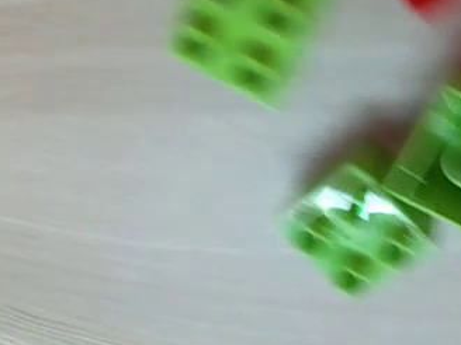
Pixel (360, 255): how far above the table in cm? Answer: It's 2.0 cm up.
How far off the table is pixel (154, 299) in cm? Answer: It's 0.0 cm up.
